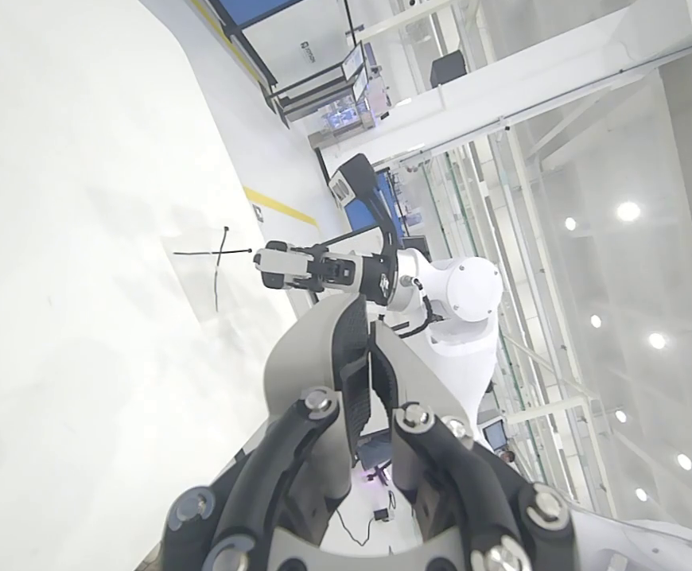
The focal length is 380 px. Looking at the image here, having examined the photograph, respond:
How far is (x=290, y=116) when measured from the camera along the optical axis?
12.409ft

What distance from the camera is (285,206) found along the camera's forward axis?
2.800 metres

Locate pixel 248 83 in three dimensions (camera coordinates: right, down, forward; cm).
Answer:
(-72.2, -150.1, 290.7)

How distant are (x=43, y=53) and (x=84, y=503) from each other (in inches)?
13.55

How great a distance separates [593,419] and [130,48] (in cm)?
563.4

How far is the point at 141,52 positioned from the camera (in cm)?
47.4

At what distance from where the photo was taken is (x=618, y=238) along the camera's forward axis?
3494mm

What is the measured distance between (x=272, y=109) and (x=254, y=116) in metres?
0.679

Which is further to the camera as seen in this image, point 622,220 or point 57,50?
point 622,220

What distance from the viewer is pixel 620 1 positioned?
2856 millimetres

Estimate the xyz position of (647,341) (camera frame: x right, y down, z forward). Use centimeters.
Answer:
(307.9, 56.6, 339.3)

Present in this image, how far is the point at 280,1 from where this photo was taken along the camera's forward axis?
104.54 inches

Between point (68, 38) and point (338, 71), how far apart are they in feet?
11.832

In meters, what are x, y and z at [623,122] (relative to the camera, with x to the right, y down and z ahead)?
(2.502, -1.461, 3.206)

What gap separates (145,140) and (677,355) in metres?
4.353

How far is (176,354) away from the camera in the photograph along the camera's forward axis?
0.330 metres

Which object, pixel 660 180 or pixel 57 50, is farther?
pixel 660 180

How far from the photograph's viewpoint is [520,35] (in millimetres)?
4032

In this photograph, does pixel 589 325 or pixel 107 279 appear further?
pixel 589 325

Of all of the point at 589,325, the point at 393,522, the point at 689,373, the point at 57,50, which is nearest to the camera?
the point at 57,50

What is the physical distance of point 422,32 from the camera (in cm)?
479.4

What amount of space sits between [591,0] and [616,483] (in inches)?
210.75

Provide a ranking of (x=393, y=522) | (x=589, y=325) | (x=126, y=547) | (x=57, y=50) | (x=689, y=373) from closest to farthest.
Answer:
(x=126, y=547)
(x=57, y=50)
(x=393, y=522)
(x=689, y=373)
(x=589, y=325)
